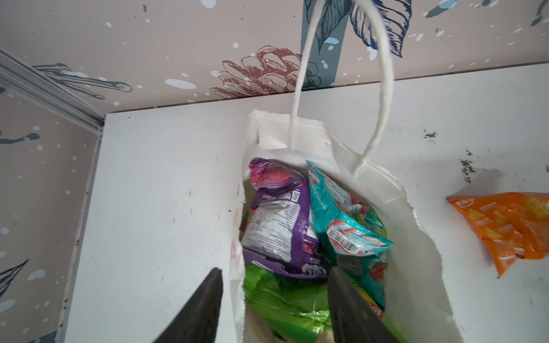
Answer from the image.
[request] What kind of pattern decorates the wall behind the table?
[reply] The wall has a pattern of leaves, flower-like shapes and pale oval spots.
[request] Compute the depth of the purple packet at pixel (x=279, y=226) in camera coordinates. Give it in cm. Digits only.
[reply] 20.1
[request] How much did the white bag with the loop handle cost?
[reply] Can't tell from the photo.
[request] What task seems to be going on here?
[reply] Packing or unpacking wrappers in a bag.
